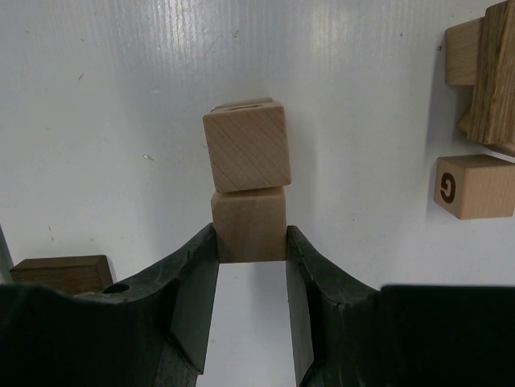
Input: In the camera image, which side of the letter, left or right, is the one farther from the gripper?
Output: right
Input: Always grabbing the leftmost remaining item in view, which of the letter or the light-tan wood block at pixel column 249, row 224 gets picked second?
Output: the letter
